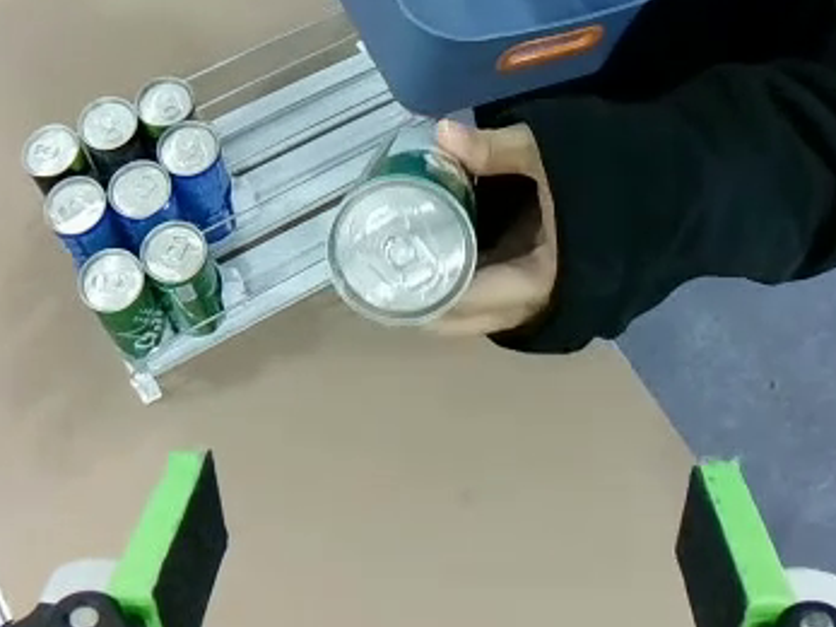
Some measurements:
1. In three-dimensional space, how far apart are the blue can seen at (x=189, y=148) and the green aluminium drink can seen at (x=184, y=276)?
11.2 centimeters
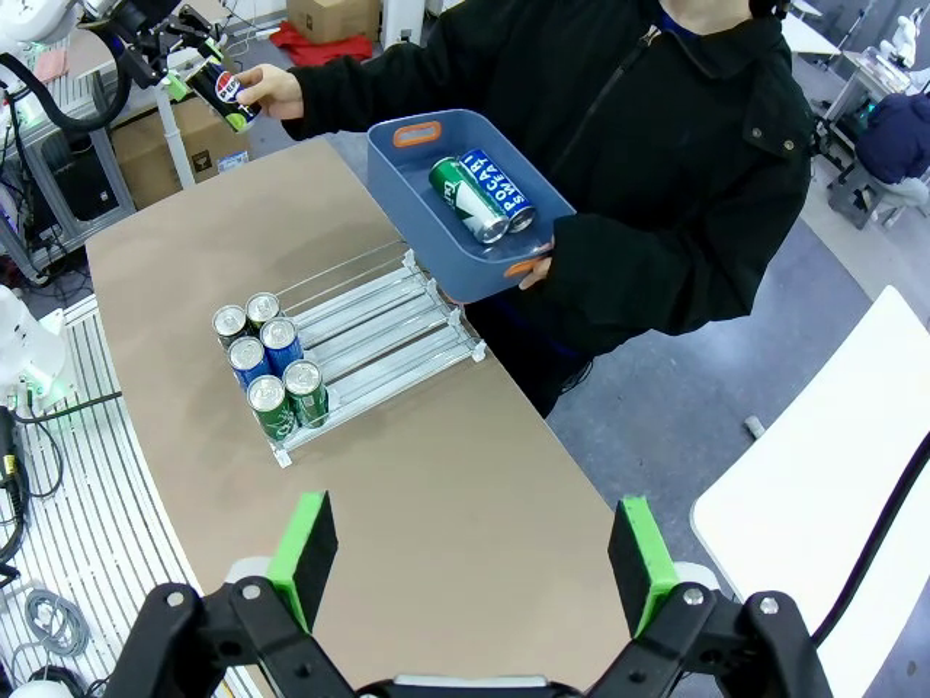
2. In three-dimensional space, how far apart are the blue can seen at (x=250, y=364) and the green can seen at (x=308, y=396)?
9.3 centimeters
